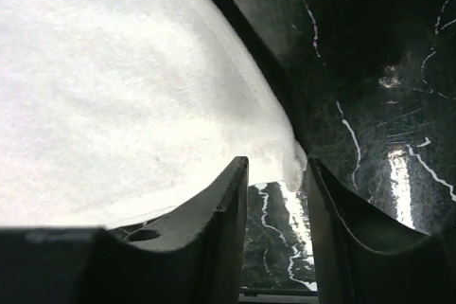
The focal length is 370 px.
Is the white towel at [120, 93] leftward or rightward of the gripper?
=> Left
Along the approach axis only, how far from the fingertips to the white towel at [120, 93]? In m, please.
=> 0.042 metres
